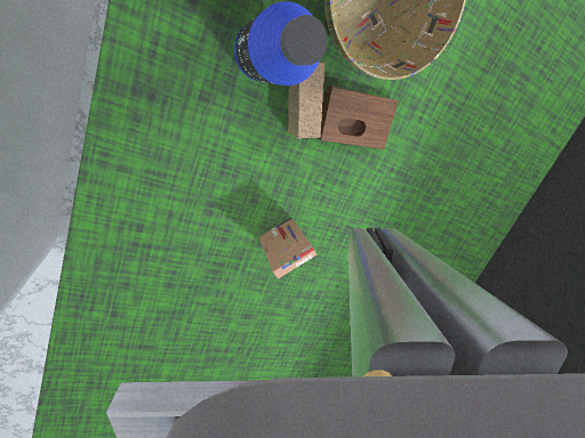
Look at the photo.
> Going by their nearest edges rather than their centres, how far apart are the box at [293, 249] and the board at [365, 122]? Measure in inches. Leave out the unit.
4
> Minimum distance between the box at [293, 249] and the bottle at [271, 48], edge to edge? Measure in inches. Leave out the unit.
7
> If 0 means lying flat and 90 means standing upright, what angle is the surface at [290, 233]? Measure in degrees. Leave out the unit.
90
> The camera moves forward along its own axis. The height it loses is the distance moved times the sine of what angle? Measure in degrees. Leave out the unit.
60
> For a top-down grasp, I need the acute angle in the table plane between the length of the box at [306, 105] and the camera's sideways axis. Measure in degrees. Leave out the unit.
89
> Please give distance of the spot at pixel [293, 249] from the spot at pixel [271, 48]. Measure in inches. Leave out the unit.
9
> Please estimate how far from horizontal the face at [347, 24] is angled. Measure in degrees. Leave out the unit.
1
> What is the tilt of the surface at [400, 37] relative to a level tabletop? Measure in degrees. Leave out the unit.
53
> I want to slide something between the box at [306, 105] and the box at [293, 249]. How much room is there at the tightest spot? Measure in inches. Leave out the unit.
5
